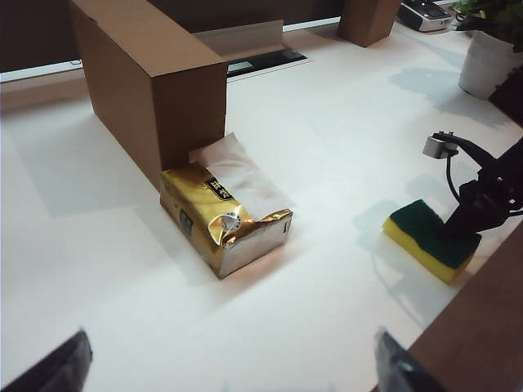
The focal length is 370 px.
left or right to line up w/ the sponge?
right

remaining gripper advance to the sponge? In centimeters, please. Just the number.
31.9

